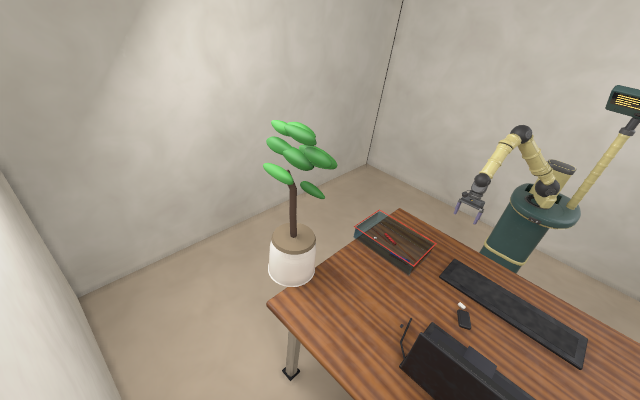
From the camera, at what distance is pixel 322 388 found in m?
1.872

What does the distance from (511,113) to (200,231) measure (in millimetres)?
3248

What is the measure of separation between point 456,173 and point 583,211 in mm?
1220

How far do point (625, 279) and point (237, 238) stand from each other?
3713 millimetres

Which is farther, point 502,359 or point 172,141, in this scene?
point 172,141

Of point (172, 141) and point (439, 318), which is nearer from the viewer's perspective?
point (439, 318)

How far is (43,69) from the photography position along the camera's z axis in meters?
1.492

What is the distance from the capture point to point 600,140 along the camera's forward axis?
2557 millimetres

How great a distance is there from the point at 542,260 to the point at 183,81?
12.245 ft

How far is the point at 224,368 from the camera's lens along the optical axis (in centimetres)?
190.6

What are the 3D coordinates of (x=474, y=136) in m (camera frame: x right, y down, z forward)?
(1.711, -0.703, 3.259)

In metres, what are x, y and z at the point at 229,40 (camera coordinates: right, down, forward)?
(-0.645, -1.137, 2.097)

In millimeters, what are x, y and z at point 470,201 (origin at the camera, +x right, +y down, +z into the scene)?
(822, 8, 1607)

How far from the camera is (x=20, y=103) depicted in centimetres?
149.1

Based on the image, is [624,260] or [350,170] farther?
[350,170]

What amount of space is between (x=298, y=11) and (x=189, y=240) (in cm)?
218.0

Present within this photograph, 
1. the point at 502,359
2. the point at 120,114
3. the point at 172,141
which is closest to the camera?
the point at 502,359

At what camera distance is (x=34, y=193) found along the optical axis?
170.6cm

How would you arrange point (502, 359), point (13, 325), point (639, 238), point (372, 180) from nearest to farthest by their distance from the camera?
point (13, 325) → point (502, 359) → point (639, 238) → point (372, 180)

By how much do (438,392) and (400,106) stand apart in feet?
10.779

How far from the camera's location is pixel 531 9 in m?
2.566

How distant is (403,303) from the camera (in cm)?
157.5

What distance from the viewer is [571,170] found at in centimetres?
168.3
